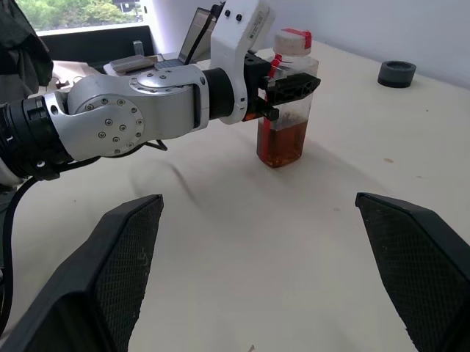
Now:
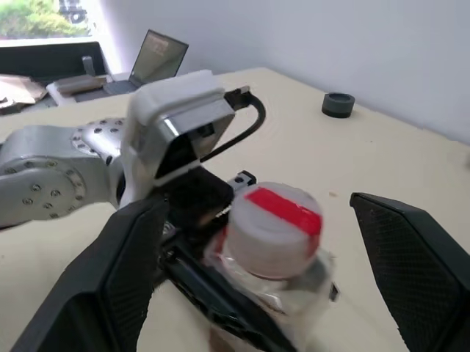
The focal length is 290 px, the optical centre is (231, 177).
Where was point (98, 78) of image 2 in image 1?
[149, 57]
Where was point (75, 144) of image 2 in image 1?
[134, 87]
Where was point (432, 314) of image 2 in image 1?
on the gripper
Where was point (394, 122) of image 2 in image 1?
[463, 91]
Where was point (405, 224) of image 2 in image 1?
on the gripper
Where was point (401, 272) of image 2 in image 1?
on the gripper
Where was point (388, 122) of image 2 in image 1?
[456, 91]
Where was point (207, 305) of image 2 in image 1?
moved
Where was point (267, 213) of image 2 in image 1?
moved
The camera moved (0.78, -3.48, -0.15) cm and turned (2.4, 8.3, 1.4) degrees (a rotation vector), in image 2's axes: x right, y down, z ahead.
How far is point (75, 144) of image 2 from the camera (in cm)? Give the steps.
In image 1: (134, 87)
Lens distortion: small
With the camera's turn undone = (134, 87) rotated by (-2.4, -8.3, -1.4) degrees = (84, 98)
Disparity in y = 98 − 144 = -46 px
Pixels from centre = 98 − 177 = -79 px
Depth = (focal length × move down − pixels from centre × move ahead) ÷ disparity = (290 × (-3.48) − (-79) × (-0.15)) ÷ (-46) = (-1009.2 − 11.85) ÷ (-46) = -1021.05 ÷ (-46) = 22.2 cm
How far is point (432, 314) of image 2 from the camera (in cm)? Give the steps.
In image 1: it moves with the camera, so can't triangulate
Estimated depth ≈ 6.3 cm
